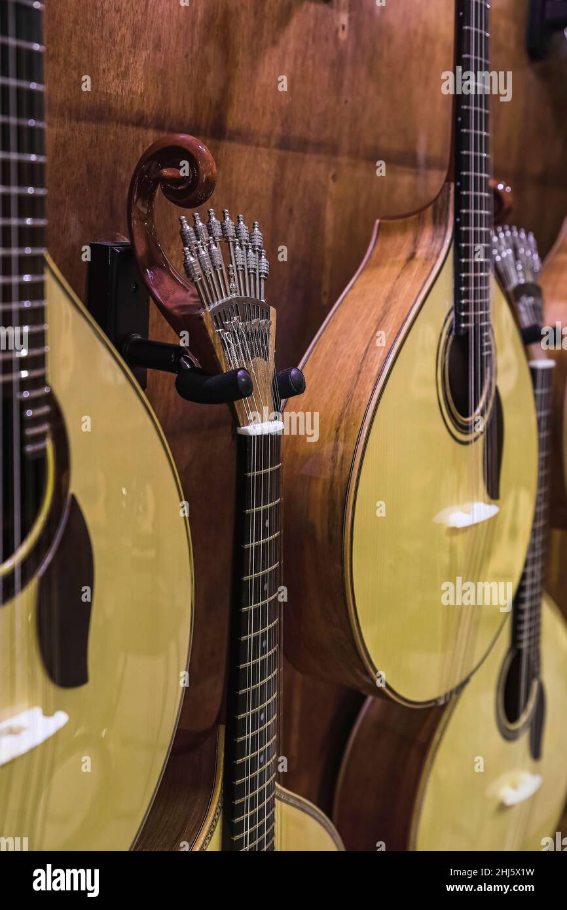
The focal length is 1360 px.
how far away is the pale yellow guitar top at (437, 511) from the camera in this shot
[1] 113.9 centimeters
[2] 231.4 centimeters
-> [1]
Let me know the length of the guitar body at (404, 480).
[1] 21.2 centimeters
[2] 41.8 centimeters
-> [2]
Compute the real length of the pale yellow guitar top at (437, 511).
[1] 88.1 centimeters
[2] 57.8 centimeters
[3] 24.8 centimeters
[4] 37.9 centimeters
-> [4]
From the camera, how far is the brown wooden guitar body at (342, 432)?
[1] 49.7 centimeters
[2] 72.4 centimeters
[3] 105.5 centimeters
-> [3]
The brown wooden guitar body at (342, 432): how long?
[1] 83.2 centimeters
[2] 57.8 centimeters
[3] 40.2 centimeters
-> [3]
